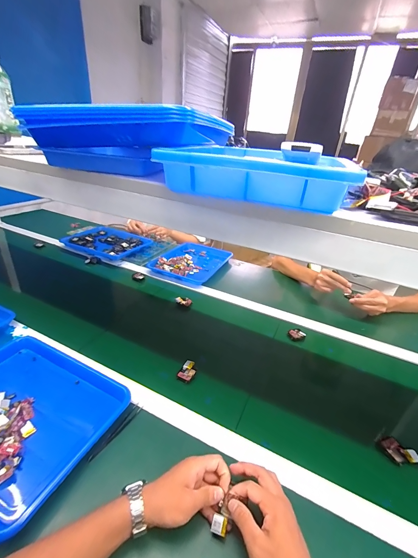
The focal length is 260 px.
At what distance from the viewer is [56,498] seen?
15.24 inches

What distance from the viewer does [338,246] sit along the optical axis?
10.86 inches

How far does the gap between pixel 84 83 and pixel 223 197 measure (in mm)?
2649

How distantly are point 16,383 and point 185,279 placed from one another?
0.53m

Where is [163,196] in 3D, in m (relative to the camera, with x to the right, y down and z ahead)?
(-0.060, -0.109, 0.349)

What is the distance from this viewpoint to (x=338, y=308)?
3.481 ft

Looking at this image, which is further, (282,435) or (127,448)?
(282,435)

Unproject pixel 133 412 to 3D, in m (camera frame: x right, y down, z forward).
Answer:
(-0.141, 0.251, 0.496)

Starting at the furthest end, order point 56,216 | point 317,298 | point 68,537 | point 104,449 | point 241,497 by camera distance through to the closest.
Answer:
point 56,216 > point 317,298 > point 104,449 > point 241,497 > point 68,537

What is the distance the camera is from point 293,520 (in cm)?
31.9

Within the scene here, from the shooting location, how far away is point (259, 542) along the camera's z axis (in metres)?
0.30

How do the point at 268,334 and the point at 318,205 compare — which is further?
the point at 268,334

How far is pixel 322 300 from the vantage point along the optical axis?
1099 millimetres

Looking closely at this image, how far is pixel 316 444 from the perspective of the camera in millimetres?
494

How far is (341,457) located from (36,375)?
615mm

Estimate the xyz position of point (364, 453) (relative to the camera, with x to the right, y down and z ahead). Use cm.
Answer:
(27.9, 31.1, 46.2)

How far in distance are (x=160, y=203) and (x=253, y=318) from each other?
0.54m

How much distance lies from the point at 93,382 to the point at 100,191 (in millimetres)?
366

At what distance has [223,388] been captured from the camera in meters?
0.56

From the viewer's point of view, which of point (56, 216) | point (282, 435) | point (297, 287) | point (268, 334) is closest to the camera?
point (282, 435)

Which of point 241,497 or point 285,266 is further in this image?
point 285,266

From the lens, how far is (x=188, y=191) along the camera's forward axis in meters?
0.30

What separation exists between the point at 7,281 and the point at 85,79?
1.80 metres
